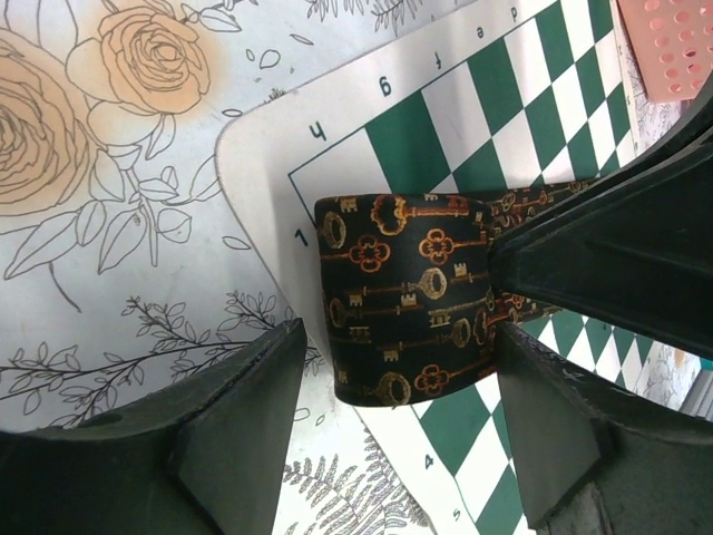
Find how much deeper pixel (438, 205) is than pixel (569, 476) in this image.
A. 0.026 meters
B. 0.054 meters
B
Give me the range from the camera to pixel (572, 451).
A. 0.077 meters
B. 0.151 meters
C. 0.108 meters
A
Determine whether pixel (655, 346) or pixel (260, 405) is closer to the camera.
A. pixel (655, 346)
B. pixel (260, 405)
B
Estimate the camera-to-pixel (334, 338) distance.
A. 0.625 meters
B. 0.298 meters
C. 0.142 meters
C
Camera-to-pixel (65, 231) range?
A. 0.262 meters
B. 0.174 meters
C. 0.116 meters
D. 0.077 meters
C
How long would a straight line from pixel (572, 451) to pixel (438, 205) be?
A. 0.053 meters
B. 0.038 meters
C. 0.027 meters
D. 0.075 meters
D
